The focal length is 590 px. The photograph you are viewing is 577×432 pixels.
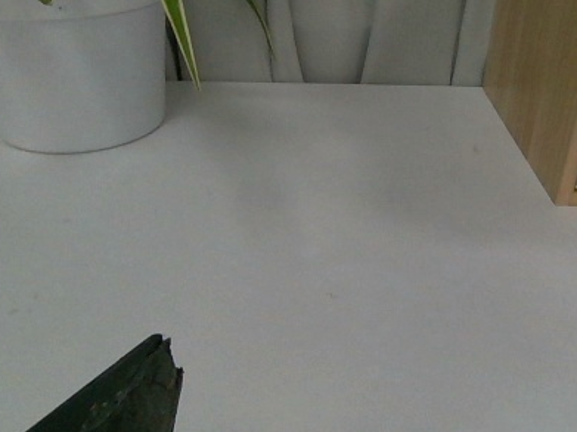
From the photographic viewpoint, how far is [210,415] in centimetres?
27.3

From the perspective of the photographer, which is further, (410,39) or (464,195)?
(410,39)

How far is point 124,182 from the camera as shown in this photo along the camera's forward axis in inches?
18.90

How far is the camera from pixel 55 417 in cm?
7.8

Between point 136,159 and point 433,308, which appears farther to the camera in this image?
point 136,159

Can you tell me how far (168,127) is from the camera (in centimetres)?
57.7

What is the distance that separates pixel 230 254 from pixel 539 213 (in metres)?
0.226

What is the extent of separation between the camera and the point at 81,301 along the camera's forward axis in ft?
1.148

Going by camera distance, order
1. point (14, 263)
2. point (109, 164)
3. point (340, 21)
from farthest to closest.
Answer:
1. point (340, 21)
2. point (109, 164)
3. point (14, 263)

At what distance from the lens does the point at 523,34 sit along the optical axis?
1.678ft

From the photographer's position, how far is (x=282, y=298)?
34.6cm

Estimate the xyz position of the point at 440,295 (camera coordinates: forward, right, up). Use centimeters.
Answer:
(34.3, 9.1, -4.8)

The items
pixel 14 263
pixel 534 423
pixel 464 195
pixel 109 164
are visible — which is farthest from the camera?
pixel 109 164

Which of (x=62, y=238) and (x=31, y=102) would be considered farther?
(x=31, y=102)

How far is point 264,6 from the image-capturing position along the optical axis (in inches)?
24.35

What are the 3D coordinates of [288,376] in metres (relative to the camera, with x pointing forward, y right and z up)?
(0.291, 0.000, -0.080)

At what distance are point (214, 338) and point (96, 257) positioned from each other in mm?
115

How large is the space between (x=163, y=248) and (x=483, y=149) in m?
0.298

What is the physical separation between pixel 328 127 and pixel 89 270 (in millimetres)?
278

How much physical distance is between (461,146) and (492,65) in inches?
5.58

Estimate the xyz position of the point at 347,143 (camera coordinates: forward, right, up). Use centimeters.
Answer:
(53.8, 5.4, 6.6)

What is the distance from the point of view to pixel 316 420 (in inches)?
10.49

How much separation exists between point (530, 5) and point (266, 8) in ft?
0.867
